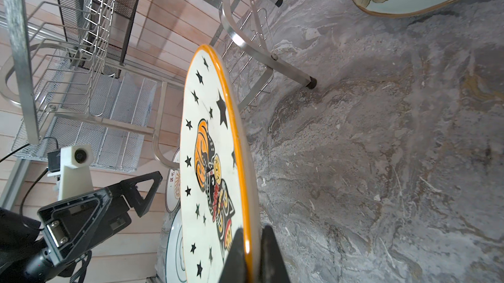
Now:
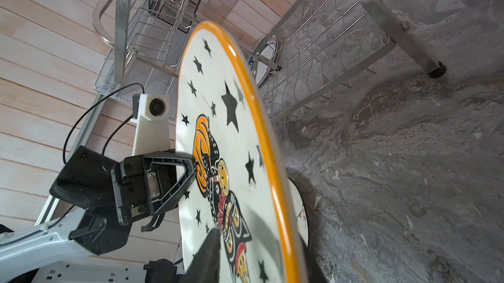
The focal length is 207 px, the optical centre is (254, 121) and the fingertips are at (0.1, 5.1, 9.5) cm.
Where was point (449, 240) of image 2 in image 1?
[334, 210]
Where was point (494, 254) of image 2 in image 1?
[357, 210]
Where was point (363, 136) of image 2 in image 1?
[276, 144]
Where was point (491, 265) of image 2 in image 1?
[356, 219]
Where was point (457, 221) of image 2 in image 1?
[336, 193]
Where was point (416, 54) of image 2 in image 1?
[293, 75]
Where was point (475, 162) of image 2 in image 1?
[339, 146]
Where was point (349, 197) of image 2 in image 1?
[274, 198]
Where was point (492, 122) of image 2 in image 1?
[343, 115]
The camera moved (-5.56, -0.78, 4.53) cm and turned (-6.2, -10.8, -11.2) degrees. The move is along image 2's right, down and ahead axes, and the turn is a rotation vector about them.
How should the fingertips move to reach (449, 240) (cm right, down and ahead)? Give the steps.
In image 1: (334, 210)
Lens distortion: small
Corrected for the turn = (334, 210) rotated by (6.2, 10.8, 11.2) degrees = (359, 209)
Shift in x = 359 - 449 = -90 px
Pixels from centre = 359 - 254 = 105 px
Depth = (focal length · move right - pixels from centre · move ahead) / shift = (207 · (-5.56) - 105 · 4.53) / (-90) = (-1150.92 - 475.65) / (-90) = -1626.57 / (-90) = 18.1 cm
Right of the camera ≈ 17.2 cm
Down from the camera ≈ 9.7 cm
Offset = (right, down, depth) - fingertips = (17.2, 9.7, 18.1) - (0.1, 5.1, 9.5) = (17.1, 4.6, 8.6) cm
Would the fingertips close on that exact spot? no
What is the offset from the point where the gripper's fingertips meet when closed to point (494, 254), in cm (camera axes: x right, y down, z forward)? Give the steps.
In image 1: (357, 210)
Lens distortion: small
Corrected for the turn = (357, 210) rotated by (6.2, 10.8, 11.2) degrees = (385, 216)
Shift in x = 385 - 494 = -109 px
Pixels from centre = 385 - 254 = 131 px
Depth = (focal length · move right - pixels from centre · move ahead) / shift = (207 · (-5.56) - 131 · 4.53) / (-109) = (-1150.92 - 593.43) / (-109) = -1744.35 / (-109) = 16.0 cm
Right of the camera ≈ 18.6 cm
Down from the camera ≈ 9.6 cm
Offset = (right, down, depth) - fingertips = (18.6, 9.6, 16.0) - (0.1, 5.1, 9.5) = (18.5, 4.5, 6.5) cm
Would the fingertips close on that exact spot? no
